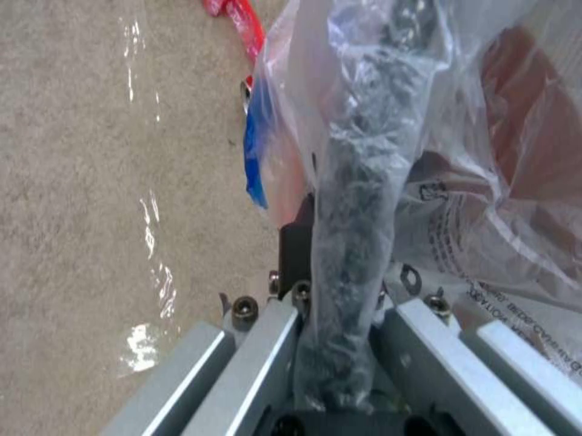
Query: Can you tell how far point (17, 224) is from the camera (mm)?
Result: 372 mm
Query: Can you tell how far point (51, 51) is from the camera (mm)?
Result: 420 mm
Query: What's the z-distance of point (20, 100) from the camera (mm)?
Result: 399 mm
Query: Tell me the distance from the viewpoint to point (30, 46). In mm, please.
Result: 415 mm
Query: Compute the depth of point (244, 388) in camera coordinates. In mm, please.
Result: 68 mm
